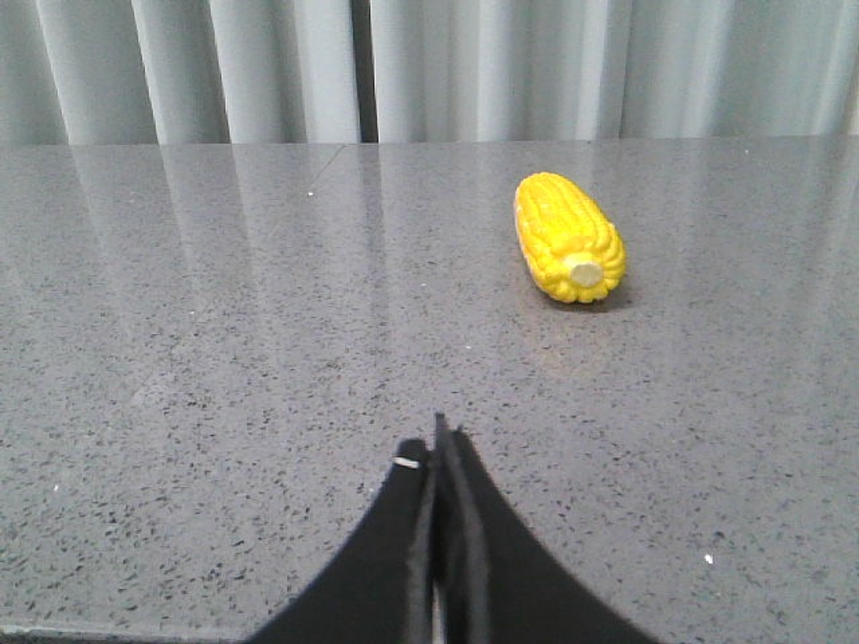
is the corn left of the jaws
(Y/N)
N
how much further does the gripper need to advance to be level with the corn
9.4in
